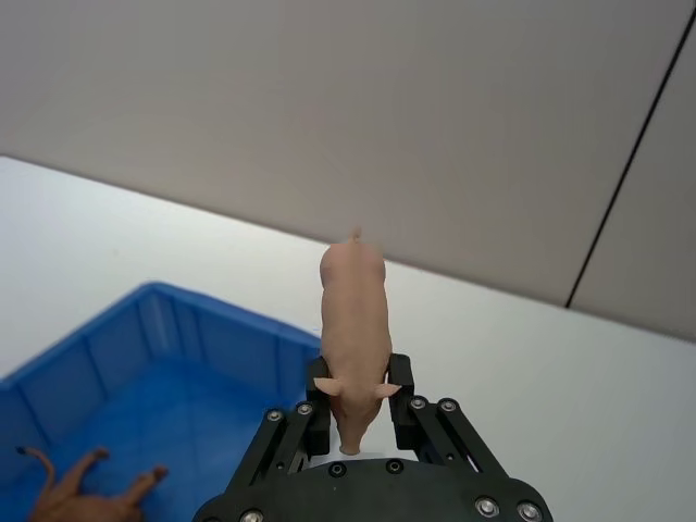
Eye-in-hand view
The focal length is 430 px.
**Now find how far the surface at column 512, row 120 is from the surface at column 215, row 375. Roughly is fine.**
14in.

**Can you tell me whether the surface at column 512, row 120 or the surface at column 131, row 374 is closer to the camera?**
The surface at column 131, row 374.

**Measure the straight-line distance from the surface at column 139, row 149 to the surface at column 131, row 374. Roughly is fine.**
15in.

